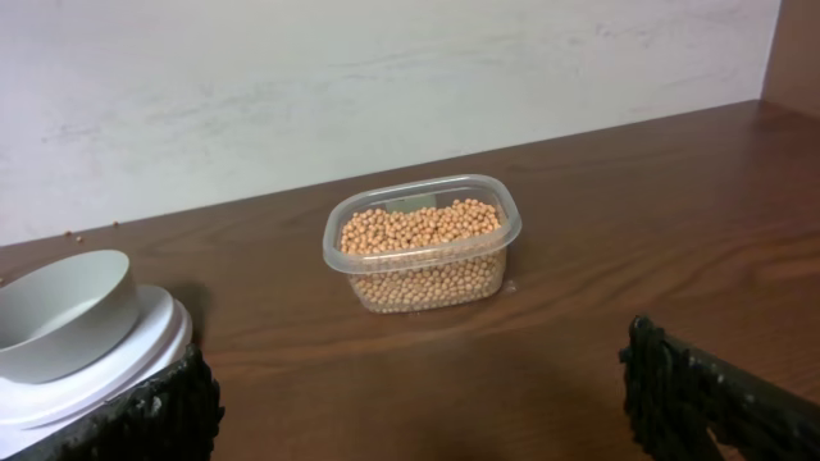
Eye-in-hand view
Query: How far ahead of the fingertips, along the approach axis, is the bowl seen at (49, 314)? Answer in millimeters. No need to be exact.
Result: 223 millimetres
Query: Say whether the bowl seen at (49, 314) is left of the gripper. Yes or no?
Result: yes
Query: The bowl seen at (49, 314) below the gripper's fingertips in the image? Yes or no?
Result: no
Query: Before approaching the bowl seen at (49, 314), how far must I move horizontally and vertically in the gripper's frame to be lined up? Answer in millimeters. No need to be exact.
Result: left 314 millimetres, down 147 millimetres
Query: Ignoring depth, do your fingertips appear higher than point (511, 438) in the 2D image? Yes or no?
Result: yes
